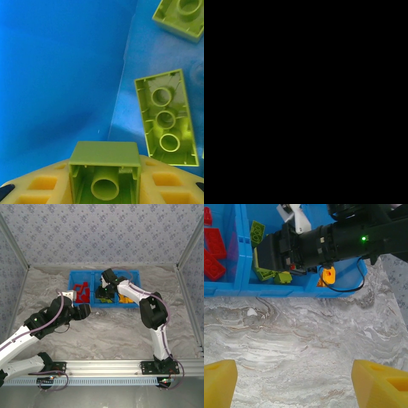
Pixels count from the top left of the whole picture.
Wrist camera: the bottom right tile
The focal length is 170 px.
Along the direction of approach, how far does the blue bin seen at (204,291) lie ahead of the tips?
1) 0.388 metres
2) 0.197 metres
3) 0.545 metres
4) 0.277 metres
2)
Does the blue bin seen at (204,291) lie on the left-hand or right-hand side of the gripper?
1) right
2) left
2)
